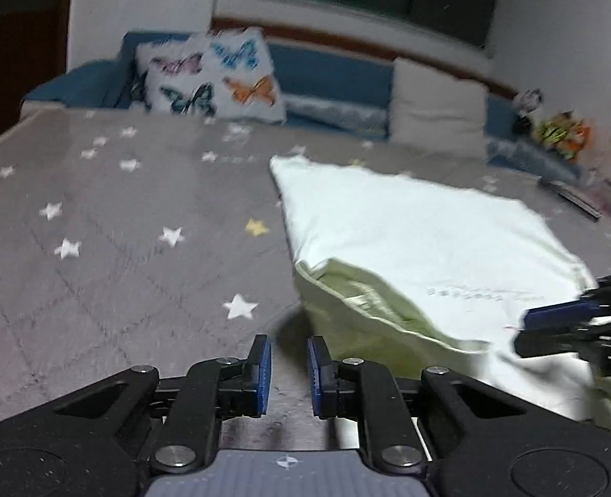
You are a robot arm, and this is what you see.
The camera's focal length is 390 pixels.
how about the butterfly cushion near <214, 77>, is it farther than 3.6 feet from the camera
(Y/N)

Y

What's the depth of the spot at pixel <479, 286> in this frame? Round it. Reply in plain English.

I'd say 1 foot.

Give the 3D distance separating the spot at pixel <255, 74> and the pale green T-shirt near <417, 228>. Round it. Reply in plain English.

About 5 feet.

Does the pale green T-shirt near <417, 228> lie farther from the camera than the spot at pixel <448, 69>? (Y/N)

N

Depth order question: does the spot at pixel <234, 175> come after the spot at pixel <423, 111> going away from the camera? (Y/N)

N

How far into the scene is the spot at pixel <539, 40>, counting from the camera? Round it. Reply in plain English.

It's about 6 feet away.

